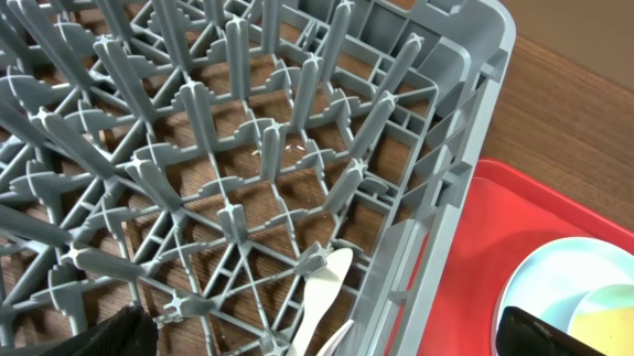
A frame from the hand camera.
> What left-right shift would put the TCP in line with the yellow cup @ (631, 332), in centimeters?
Right by 19.2 centimeters.
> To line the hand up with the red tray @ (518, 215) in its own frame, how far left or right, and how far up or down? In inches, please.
Right by 6.8 inches and down by 3.3 inches.
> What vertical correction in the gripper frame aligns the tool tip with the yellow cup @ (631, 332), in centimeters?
Down by 10.2 centimeters.
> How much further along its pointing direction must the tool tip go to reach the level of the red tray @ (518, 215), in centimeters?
21.4 centimeters.
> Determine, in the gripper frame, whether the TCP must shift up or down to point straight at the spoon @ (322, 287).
Down.
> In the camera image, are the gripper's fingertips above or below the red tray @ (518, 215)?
Below.
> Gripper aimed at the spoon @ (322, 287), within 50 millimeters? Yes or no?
No.
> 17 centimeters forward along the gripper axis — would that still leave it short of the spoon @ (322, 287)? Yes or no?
No.
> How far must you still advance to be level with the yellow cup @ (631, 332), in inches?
3.7 inches.
